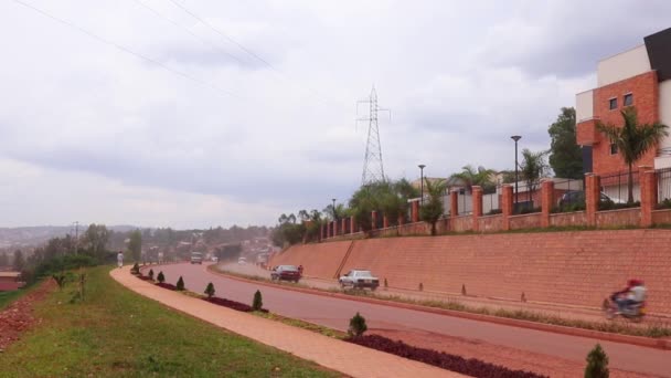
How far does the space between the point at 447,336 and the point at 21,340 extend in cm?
972

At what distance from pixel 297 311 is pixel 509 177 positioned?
34713 millimetres

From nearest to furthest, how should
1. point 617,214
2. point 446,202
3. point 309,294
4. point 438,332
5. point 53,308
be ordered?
point 438,332 < point 53,308 < point 617,214 < point 309,294 < point 446,202

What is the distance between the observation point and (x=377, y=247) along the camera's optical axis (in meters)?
50.6

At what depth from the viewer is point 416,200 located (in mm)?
47781

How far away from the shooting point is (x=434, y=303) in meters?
25.4

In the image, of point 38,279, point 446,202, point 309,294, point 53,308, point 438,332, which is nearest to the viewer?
point 438,332

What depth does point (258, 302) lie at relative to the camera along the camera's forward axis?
21969 millimetres

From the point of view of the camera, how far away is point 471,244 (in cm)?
3569

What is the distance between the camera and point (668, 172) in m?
27.9

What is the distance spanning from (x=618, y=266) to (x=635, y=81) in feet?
72.6

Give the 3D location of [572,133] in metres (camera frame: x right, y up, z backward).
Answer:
(24.61, 5.79, -68.69)

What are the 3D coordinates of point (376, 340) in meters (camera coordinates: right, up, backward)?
(0.86, -3.16, -13.75)

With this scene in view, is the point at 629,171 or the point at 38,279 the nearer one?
the point at 629,171

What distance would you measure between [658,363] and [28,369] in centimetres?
1132

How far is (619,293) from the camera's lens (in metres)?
20.5

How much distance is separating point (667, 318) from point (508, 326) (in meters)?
5.62

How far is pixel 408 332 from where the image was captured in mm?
17344

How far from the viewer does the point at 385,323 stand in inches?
772

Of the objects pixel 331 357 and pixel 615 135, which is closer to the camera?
pixel 331 357

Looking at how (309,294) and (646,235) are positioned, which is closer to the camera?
(646,235)

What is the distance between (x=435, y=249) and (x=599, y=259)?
14460mm

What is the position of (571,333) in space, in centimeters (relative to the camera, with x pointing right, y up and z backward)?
(632, -387, -1773)
